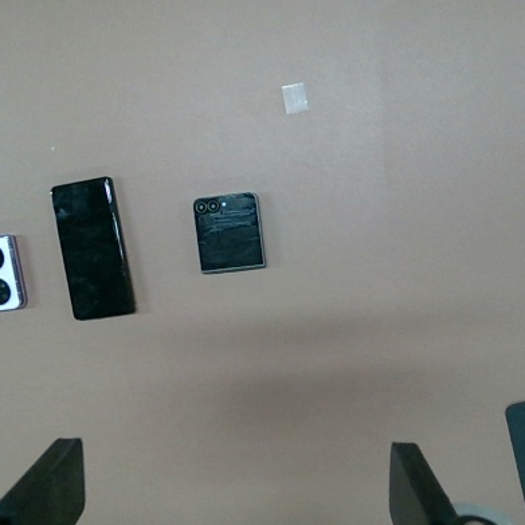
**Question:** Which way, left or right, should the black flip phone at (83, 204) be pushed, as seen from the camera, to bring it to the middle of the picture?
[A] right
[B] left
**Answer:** [A]

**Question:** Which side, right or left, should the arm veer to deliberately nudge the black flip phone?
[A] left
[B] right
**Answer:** [A]

